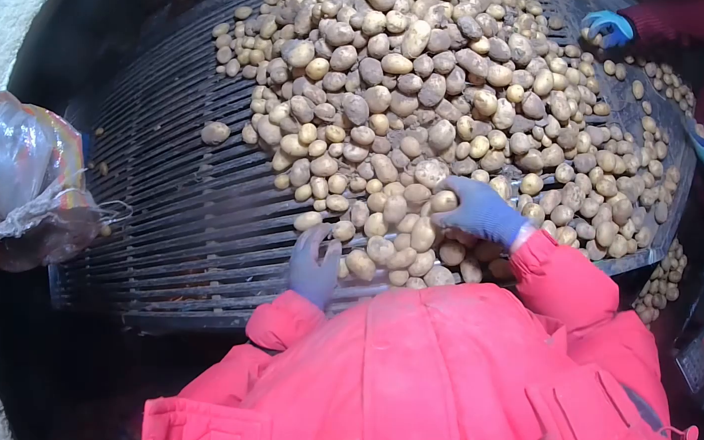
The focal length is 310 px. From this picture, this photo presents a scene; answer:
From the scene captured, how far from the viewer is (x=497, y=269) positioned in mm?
495

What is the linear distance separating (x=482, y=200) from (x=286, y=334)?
324mm

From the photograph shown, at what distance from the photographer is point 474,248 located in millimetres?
508

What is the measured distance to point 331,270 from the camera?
45.0 centimetres

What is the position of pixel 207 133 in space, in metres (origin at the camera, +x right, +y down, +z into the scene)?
(-0.338, -0.206, 0.645)

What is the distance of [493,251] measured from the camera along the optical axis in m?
0.50

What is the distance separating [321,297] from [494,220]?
0.885 ft

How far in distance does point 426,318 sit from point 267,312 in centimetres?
25.1

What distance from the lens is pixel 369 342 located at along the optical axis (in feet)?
0.72

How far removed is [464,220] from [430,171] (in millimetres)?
124

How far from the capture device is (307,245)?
0.47 metres

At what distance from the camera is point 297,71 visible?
0.53 metres

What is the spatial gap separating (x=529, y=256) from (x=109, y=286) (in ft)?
3.75

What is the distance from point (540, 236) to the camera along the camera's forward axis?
0.34 meters

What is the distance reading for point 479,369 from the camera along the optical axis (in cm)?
17.1

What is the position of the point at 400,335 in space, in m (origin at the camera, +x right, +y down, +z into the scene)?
(0.037, 0.088, 0.221)

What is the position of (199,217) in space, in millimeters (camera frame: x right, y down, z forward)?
(-368, -8, 678)
